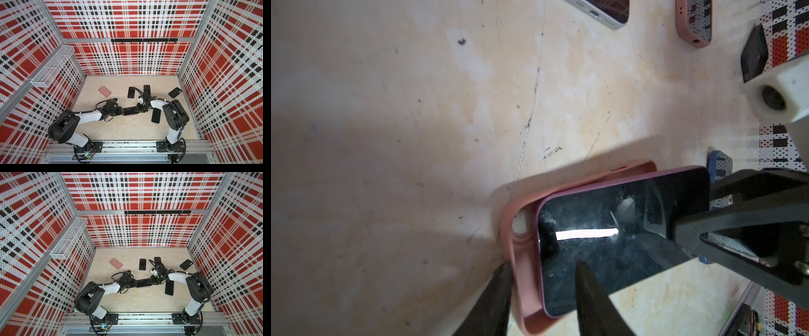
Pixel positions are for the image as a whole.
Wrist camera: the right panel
Seen from the camera, the phone case located at column 524, row 291 lies at a depth of 4.2 in.
The planar move that aligns the end effector with the phone case located at column 524, row 291 is 0.4 in to the left and 0.8 in down.
